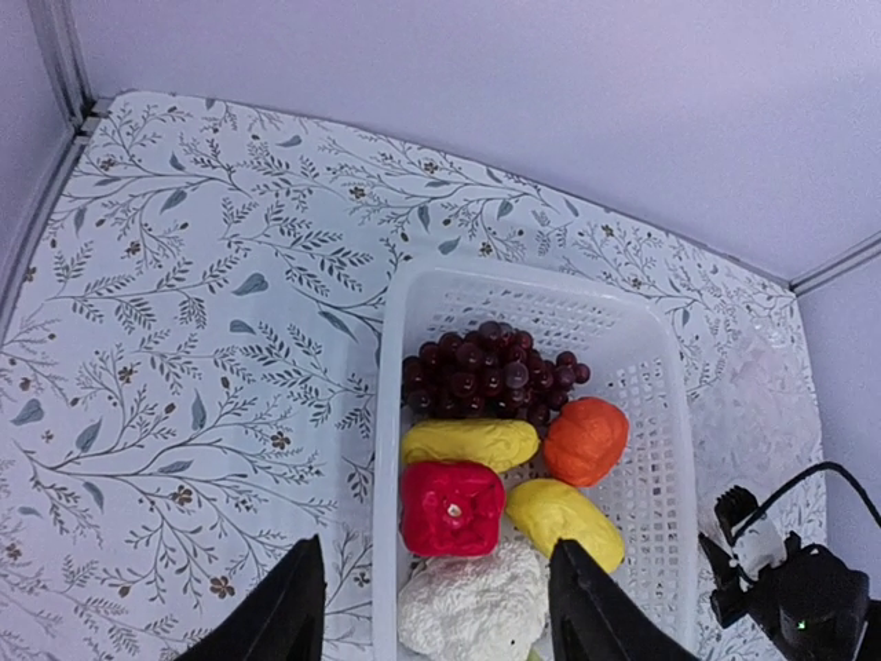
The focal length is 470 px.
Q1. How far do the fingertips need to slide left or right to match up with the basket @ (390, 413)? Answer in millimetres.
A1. left 29

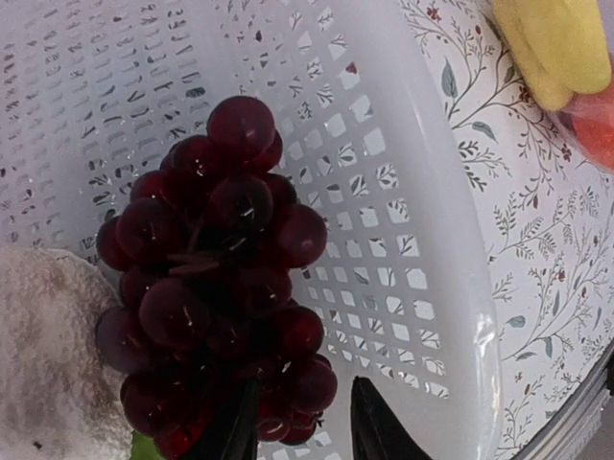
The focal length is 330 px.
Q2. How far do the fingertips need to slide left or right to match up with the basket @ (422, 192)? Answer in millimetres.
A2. right 30

